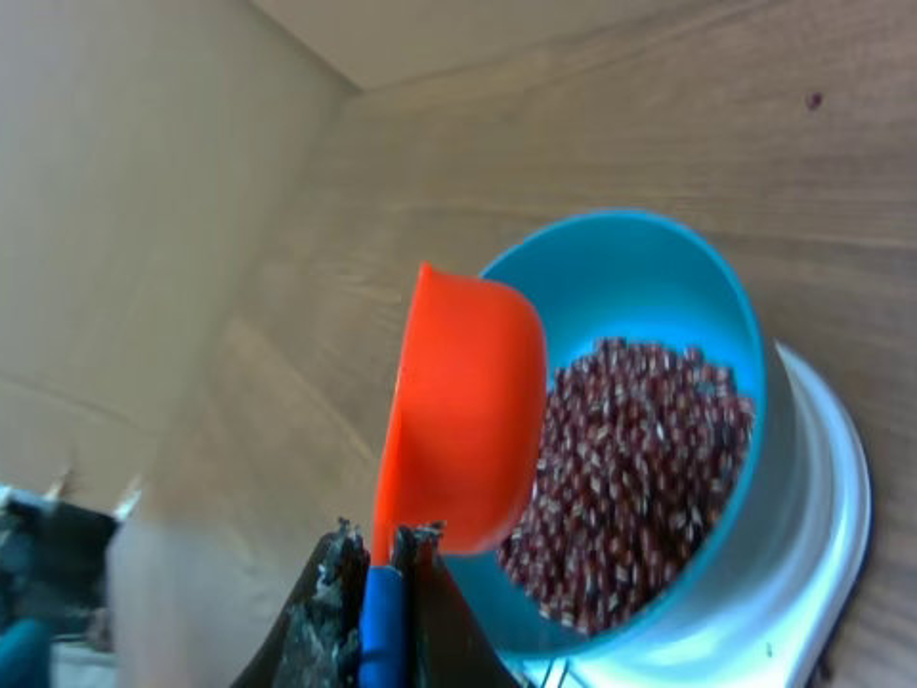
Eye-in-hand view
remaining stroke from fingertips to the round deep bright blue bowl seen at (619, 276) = 18.0 cm
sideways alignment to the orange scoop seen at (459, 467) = right: 1.2 cm
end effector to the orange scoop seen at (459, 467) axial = 2.2 cm
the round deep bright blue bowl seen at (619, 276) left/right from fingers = right: 9.4 cm
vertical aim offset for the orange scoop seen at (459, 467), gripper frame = up: 0.3 cm
